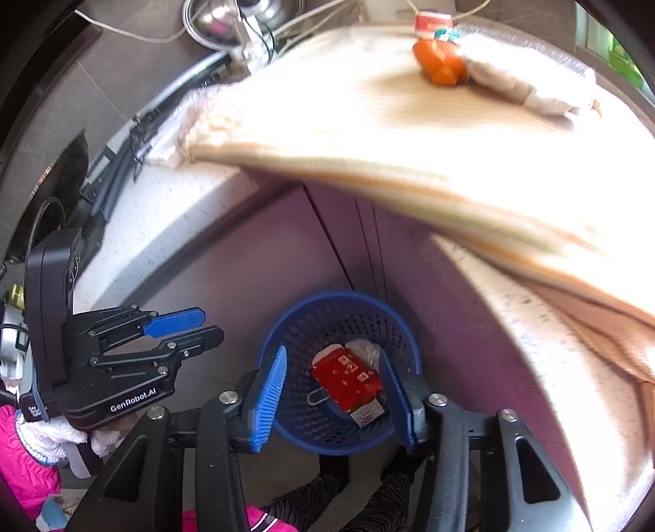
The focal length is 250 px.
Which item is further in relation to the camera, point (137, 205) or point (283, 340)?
point (283, 340)

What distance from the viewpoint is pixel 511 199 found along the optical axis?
0.274ft

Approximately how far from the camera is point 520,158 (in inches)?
3.42

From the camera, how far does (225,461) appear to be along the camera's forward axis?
4.9cm

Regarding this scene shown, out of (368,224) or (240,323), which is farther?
(240,323)

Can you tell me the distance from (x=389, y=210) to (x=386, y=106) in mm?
82

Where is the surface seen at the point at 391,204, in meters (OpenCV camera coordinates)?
(0.031, -0.038, 0.117)

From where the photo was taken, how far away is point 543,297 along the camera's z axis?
0.086m

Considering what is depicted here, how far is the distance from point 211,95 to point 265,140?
16.5cm

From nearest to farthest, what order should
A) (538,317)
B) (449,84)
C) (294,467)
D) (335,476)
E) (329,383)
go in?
(538,317), (449,84), (329,383), (335,476), (294,467)

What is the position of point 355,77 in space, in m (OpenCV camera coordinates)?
(0.023, -0.177, 0.163)

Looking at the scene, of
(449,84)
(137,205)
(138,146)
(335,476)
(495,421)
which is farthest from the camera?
(335,476)

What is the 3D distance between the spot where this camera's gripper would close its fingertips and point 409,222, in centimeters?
8.5

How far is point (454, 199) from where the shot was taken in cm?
9.6

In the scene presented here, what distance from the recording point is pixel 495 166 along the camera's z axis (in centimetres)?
9.1

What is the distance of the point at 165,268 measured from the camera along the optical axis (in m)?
0.231

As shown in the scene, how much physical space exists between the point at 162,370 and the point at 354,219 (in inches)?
10.54

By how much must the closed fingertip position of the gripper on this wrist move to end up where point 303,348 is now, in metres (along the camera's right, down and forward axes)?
(-0.048, 0.084, 0.314)

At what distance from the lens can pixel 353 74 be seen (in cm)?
16.6

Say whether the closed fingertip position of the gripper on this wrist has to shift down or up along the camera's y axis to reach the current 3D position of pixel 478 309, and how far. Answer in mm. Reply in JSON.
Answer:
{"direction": "up", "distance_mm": 23}

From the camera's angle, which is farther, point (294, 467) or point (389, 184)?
point (294, 467)

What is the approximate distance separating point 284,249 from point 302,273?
64 mm

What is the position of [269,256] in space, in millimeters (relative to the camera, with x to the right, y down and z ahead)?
(-72, -32, 297)

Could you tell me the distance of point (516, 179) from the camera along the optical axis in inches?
3.33

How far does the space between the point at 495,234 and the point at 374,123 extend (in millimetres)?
95

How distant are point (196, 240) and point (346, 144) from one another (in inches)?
7.03

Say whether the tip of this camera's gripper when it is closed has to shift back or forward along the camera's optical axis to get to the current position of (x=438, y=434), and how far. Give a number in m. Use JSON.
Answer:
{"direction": "back", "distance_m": 0.070}
